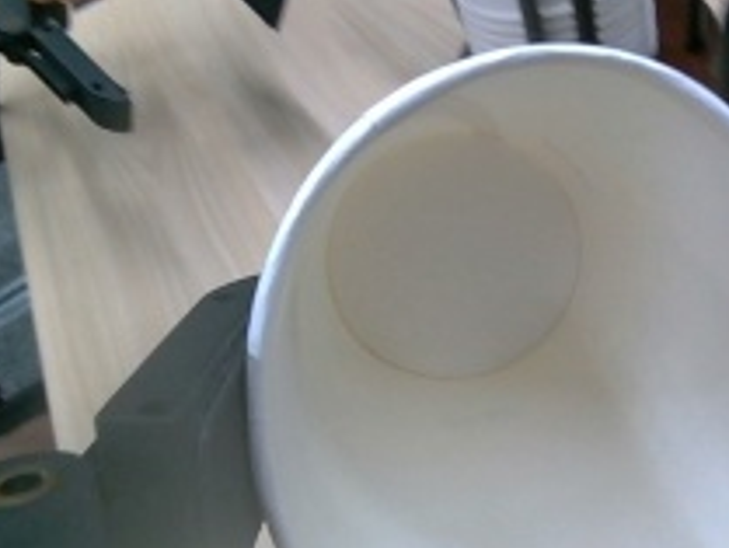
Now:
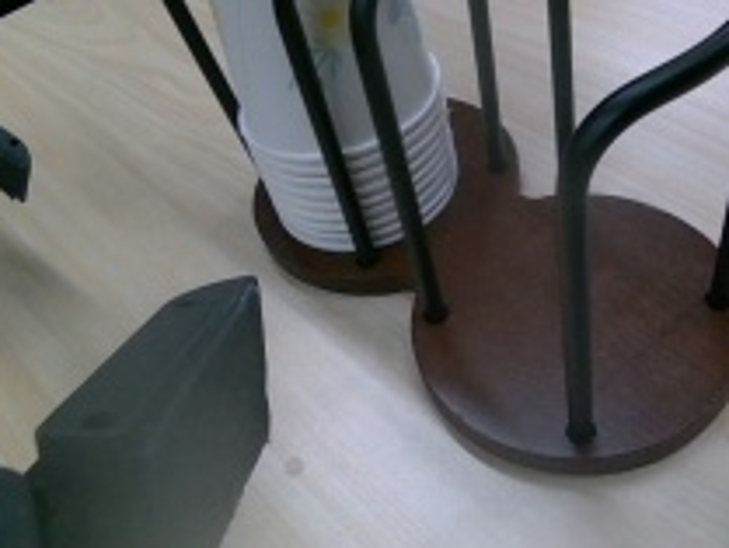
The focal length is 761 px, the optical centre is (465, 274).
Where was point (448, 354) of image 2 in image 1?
hidden
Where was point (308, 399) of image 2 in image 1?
hidden
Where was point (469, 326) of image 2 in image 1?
hidden
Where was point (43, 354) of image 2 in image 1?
[270, 180]
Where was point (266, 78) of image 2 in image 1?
out of view
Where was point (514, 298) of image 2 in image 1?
hidden
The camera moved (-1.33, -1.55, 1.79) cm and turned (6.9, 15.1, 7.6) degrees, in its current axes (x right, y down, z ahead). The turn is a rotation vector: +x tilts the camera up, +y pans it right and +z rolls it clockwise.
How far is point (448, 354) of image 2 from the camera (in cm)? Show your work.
Match in image 1: hidden, so can't triangulate
Estimated depth ≈ 24.1 cm
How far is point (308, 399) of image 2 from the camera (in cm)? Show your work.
Match in image 1: hidden, so can't triangulate
Estimated depth ≈ 24.9 cm
